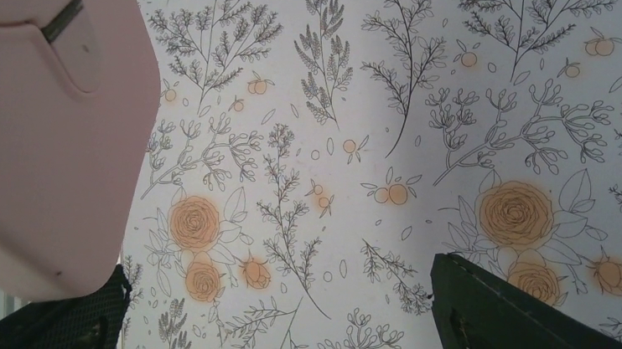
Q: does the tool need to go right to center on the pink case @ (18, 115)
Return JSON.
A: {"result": false}
